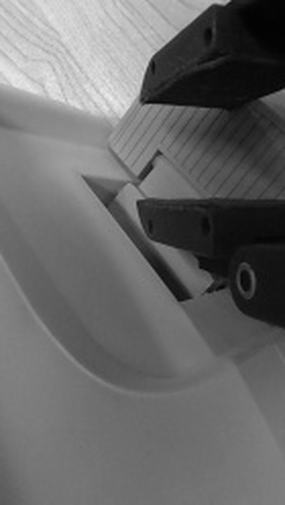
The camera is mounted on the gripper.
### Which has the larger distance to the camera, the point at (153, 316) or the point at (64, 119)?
point at (64, 119)

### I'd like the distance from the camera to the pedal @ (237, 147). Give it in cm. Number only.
9.6

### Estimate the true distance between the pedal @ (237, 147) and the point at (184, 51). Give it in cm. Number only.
2.7

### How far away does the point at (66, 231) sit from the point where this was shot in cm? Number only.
6.9

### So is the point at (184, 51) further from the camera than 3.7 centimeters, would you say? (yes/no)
Yes

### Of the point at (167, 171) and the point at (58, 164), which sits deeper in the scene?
point at (167, 171)

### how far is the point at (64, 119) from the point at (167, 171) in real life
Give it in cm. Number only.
2.8

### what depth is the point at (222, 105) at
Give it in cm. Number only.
9.3

